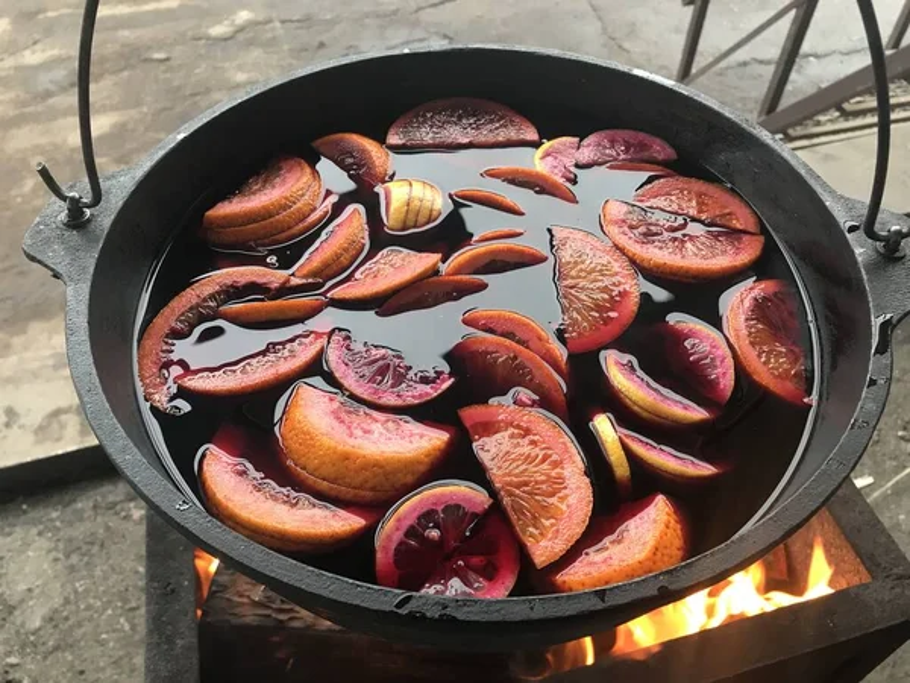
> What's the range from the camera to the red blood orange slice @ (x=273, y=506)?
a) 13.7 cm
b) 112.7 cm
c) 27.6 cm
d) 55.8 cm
d) 55.8 cm
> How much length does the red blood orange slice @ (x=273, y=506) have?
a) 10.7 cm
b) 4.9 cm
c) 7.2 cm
c) 7.2 cm
